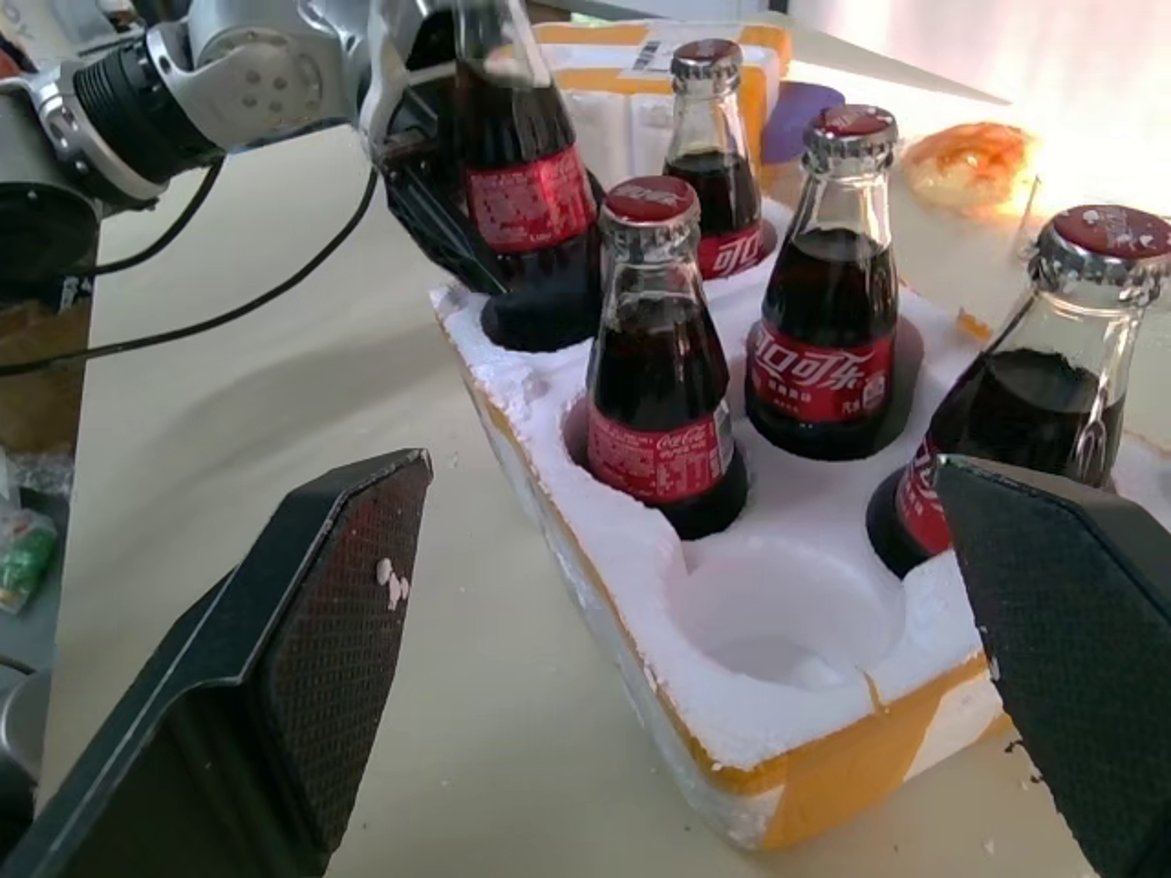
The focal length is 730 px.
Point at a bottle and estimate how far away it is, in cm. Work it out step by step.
Pixel: (665, 449)
Opposite edges: (590, 372), (721, 348)
Apparent size = √((721 − 590)² + (372 − 348)²) = 133 px
Physical size ≈ 4.4 cm
Depth = focal length × physical size / apparent size = 730 × 4.4 / 133 = 24.2 cm
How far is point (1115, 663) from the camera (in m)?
0.07
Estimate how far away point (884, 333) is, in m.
0.25
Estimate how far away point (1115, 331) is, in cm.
17.6
